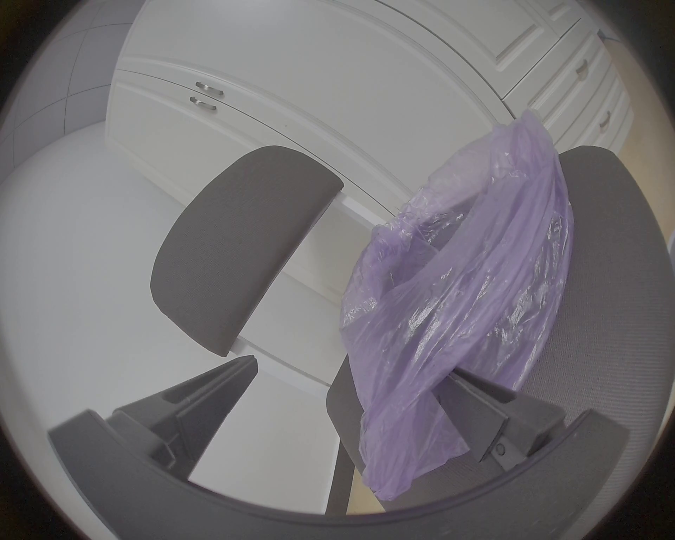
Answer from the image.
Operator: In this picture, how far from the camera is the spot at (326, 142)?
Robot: Looks like 369 mm.
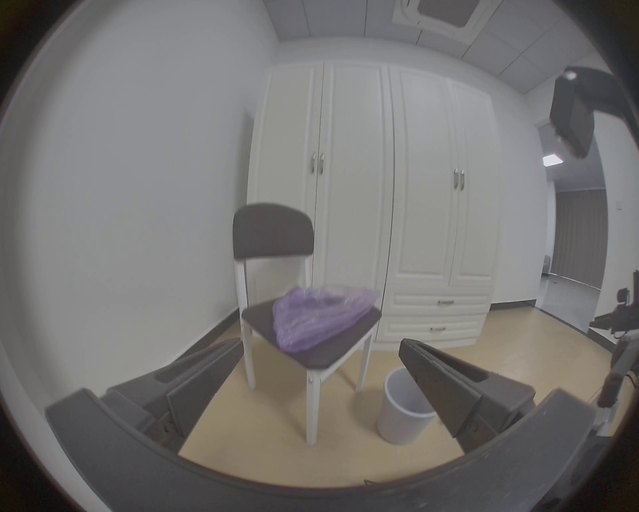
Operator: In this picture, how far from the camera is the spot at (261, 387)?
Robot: Looks like 663 mm.
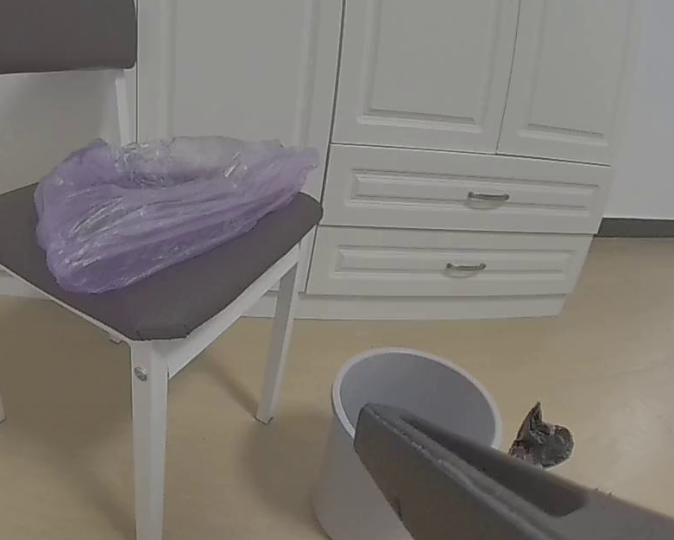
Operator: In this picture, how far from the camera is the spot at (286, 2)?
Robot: Looks like 759 mm.
